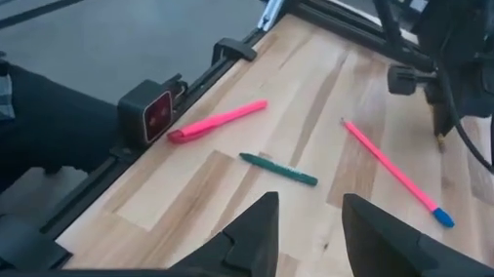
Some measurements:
whats the distance gripper tips -> the pink marker at pixel 201,128
25.8 cm

In this image, how far are the gripper's fingertips from the pink pencil at pixel 438,212?
31.0 cm

aligned with the green pen within 3.6 cm? Return a boolean.
False

Along the gripper's axis, how far is the green pen ahead of the jaws?
22.2 cm

